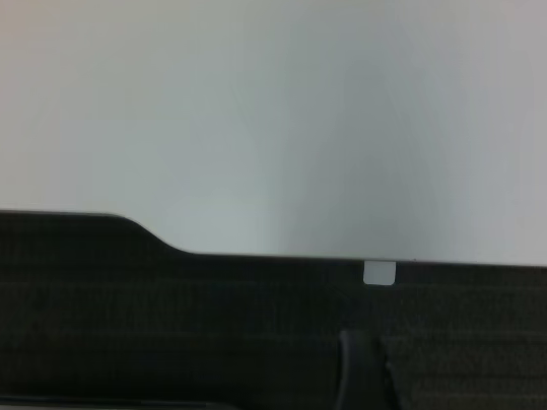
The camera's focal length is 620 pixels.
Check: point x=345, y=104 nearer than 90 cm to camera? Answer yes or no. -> yes
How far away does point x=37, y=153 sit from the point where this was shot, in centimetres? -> About 41.9 cm.
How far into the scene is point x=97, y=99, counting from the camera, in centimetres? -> About 42.5 cm.
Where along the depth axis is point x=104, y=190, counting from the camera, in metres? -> About 0.417 m.
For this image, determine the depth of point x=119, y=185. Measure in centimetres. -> The depth is 41.7 cm.
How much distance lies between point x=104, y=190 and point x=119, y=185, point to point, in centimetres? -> Estimated: 1.1 cm.
